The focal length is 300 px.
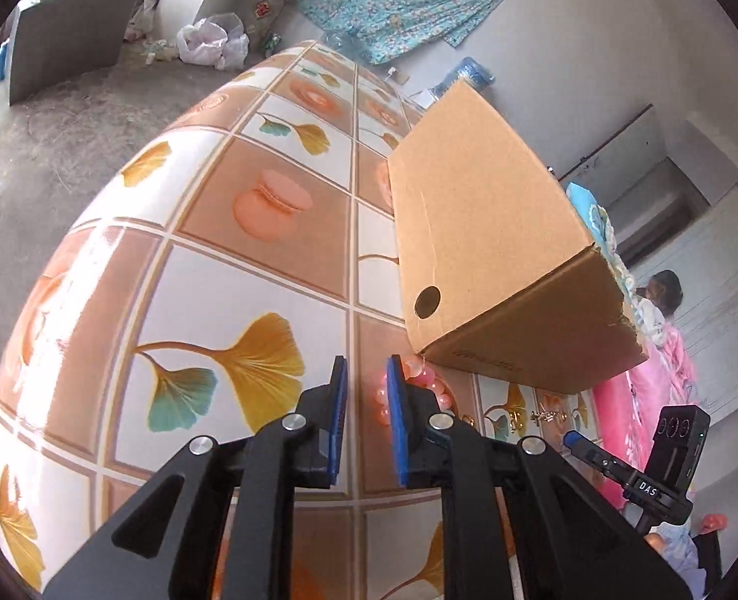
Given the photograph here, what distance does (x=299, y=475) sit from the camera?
66 millimetres

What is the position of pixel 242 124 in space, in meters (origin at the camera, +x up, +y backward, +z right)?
(0.116, -0.164, -0.084)

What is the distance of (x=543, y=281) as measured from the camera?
0.104 meters

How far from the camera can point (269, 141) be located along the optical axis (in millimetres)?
172

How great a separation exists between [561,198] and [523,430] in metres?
0.189

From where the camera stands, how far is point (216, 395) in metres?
0.096

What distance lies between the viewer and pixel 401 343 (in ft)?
0.529

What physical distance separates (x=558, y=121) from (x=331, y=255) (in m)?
2.628

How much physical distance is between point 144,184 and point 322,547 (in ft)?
0.597

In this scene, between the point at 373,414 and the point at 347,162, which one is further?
the point at 347,162

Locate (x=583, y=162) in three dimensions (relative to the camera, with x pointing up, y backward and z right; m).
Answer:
(1.215, -1.999, 1.922)

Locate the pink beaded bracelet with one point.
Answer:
(427, 382)

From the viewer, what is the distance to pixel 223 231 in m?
0.129

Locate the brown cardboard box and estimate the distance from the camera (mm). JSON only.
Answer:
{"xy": [494, 253], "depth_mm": 126}

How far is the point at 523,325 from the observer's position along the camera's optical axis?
137 millimetres

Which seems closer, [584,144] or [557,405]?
[557,405]

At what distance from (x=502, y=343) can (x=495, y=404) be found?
7.0 centimetres

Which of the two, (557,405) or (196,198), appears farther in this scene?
(557,405)

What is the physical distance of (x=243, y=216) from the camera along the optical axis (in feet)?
0.457
